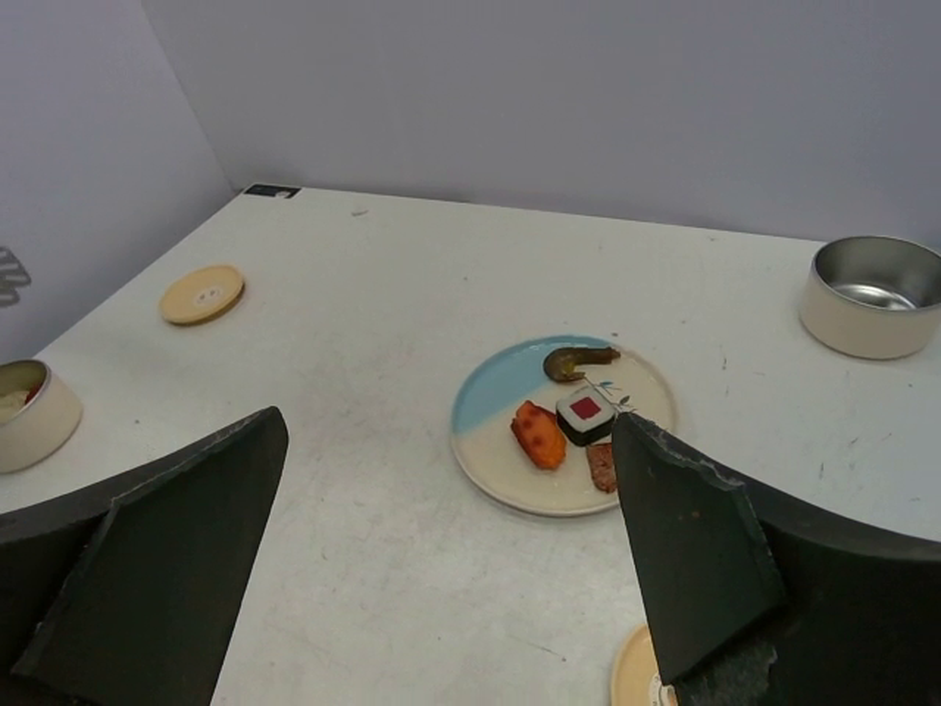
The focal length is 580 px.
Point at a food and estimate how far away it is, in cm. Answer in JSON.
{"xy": [534, 427], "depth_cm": 50.4}
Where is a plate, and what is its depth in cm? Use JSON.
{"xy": [510, 378], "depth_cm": 57.9}
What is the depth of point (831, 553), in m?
0.062
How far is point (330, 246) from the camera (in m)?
0.828
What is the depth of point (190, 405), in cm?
63.9
